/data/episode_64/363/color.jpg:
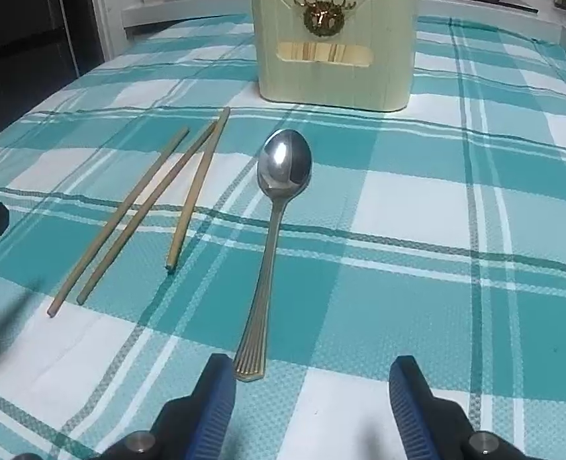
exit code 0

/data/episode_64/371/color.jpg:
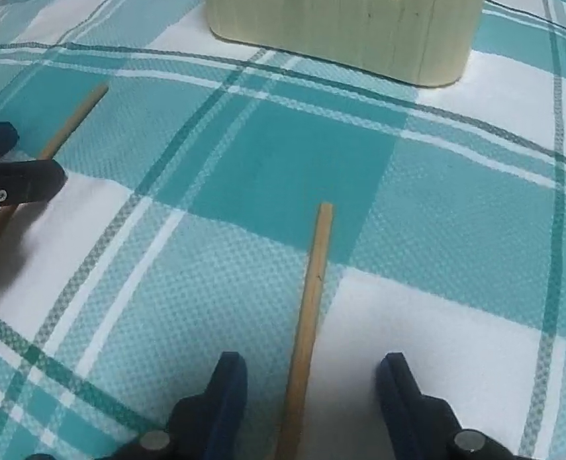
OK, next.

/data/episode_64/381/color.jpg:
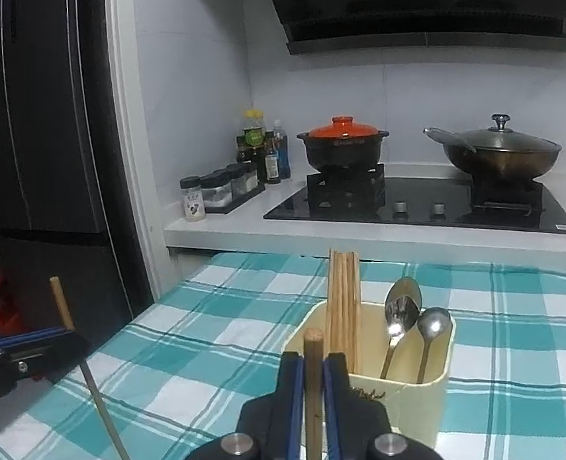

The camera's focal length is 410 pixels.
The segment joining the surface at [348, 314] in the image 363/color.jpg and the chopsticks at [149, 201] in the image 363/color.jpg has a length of 17.0 centimetres.
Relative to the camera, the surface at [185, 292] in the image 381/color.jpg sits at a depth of 79.5 centimetres.
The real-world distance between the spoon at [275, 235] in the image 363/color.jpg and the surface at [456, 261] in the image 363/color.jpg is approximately 11.1 centimetres.
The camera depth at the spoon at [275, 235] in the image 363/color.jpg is 25.2 centimetres.
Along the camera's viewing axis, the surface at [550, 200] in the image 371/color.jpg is 15.0 centimetres out.
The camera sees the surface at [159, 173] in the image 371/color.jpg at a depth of 16.8 centimetres.
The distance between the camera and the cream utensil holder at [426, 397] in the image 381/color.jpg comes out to 31.4 centimetres.
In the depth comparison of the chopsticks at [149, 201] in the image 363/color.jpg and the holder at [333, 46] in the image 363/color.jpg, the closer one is the chopsticks.
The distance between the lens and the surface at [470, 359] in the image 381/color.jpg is 49.4 centimetres.
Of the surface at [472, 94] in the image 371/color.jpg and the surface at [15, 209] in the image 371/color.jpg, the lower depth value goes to the surface at [15, 209] in the image 371/color.jpg.
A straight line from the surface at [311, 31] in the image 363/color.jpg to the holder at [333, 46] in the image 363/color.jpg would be 2.6 centimetres long.
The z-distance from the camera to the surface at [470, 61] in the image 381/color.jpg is 108.7 centimetres.
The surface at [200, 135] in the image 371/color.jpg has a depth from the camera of 17.9 centimetres.
